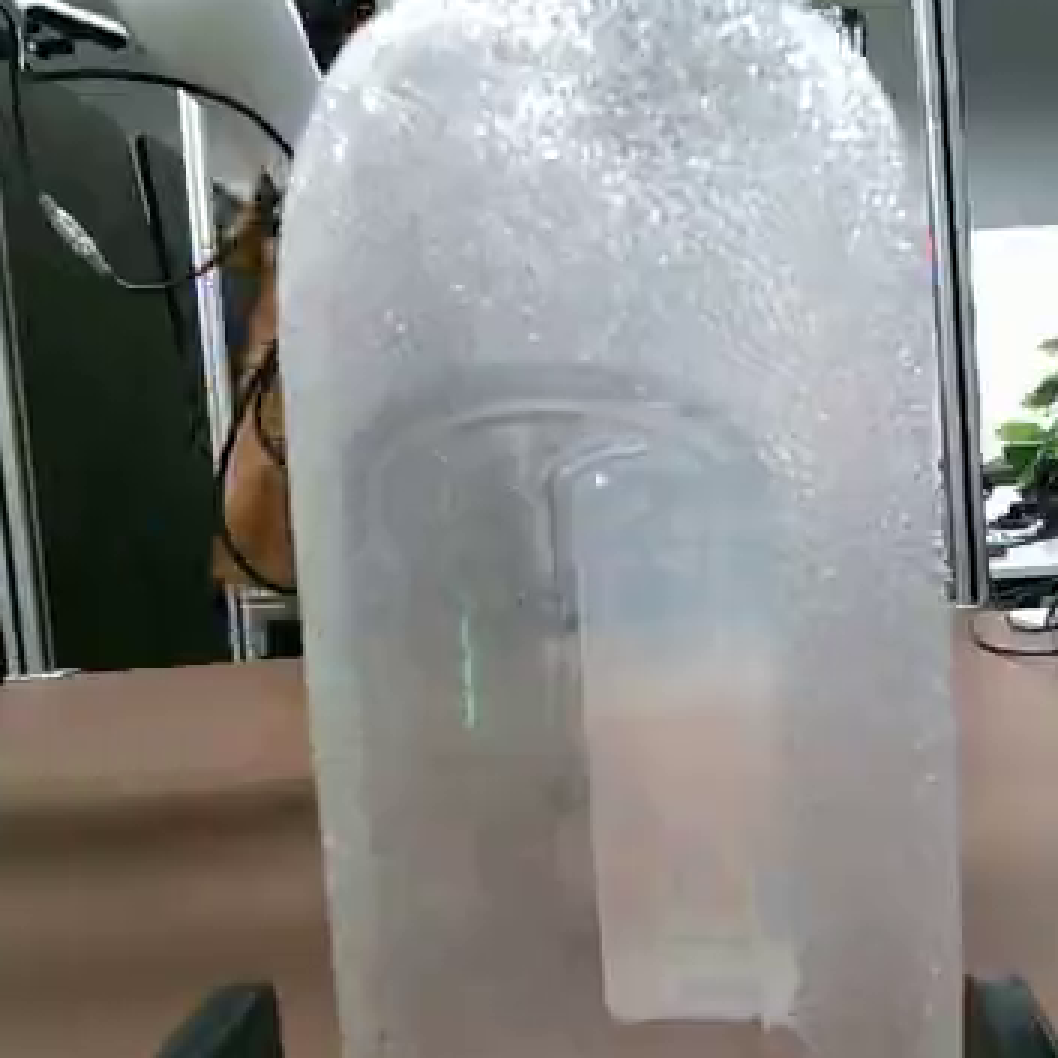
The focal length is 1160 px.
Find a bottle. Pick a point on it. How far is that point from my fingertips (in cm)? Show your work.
Where the fingertips would meet: at (632, 996), depth ≈ 15.6 cm
Bottle: at (636, 618), depth ≈ 13.2 cm
Forward = object depth − fingertip depth = 13.2 − 15.6 = -2.4 cm
Right of the fingertips ≈ 0.2 cm
Down from the fingertips ≈ -5.1 cm
Distance = √(forward² + right² + down²) = √((-2.4)² + 0.2² + (-5.1)²) = 5.6 cm
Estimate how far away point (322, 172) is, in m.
0.135
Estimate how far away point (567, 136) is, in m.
0.129
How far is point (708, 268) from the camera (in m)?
0.131
